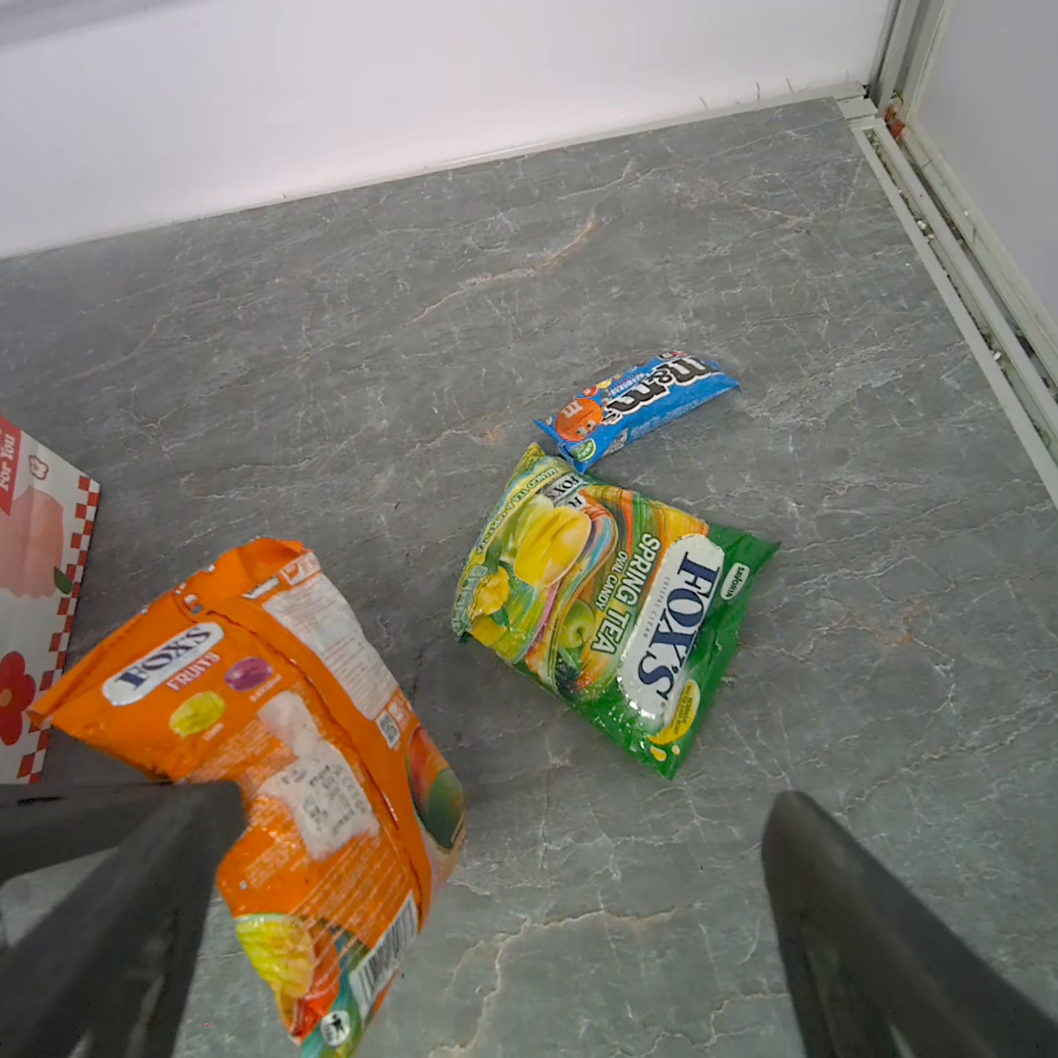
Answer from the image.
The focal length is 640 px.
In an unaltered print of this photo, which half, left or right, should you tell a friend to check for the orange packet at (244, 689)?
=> left
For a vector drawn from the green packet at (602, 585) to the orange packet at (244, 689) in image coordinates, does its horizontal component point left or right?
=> left
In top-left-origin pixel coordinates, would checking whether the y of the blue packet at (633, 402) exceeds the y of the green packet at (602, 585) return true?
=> no
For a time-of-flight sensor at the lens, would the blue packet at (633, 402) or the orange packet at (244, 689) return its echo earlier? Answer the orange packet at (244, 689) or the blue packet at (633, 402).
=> the orange packet
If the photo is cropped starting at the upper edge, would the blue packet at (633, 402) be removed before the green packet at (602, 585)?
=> yes
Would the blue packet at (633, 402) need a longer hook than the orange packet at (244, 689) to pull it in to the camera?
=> yes
